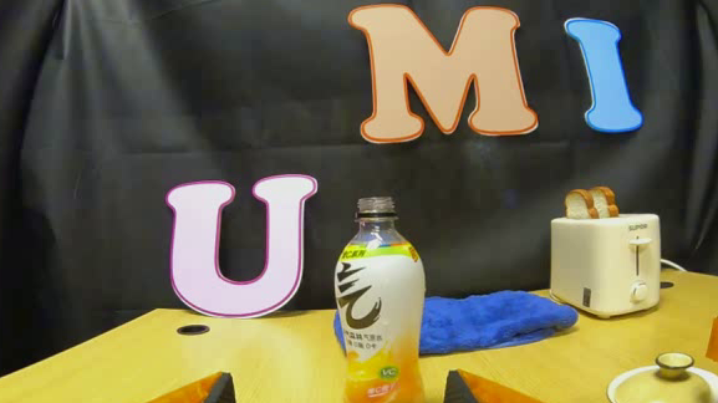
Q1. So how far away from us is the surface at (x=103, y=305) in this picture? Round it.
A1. Depth: 65 centimetres.

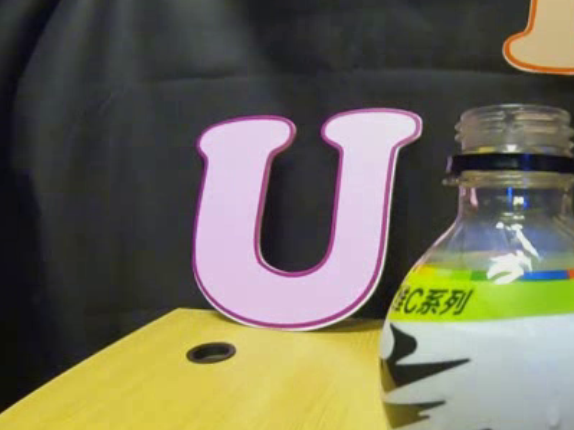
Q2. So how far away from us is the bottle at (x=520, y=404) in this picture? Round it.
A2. Depth: 6 centimetres.

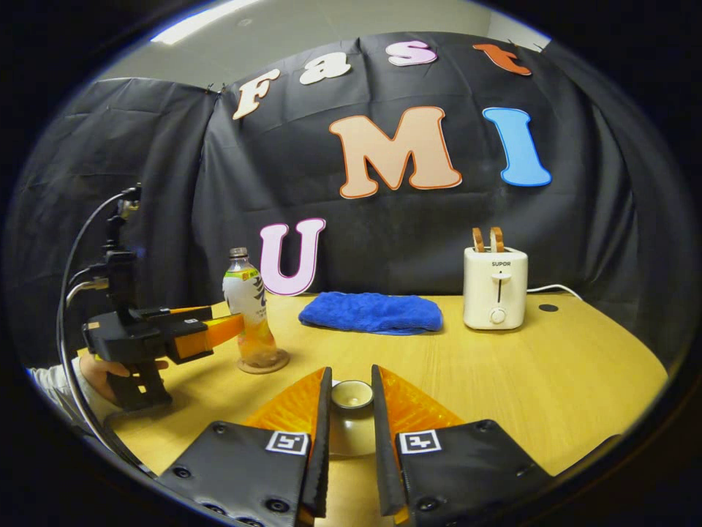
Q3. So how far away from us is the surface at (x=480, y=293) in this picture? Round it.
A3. Depth: 38 centimetres.

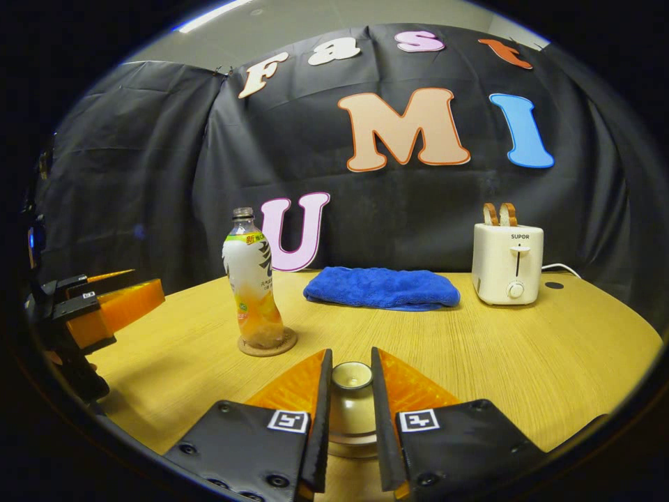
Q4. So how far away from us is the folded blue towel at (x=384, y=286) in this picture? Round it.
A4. Depth: 45 centimetres.

